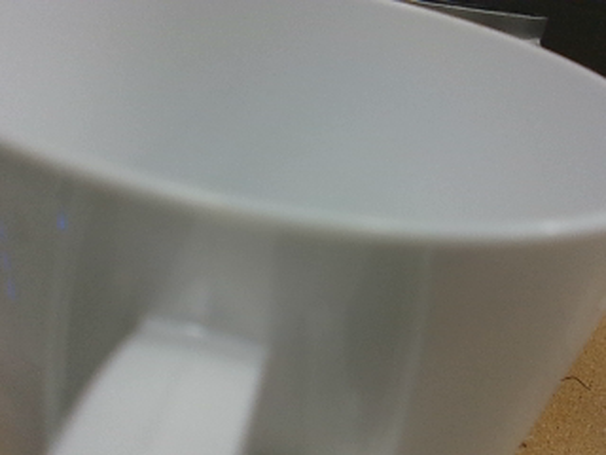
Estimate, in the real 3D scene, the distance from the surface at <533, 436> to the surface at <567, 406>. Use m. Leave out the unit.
0.060
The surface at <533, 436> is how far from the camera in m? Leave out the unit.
0.463
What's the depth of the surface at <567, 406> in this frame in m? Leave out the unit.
0.502
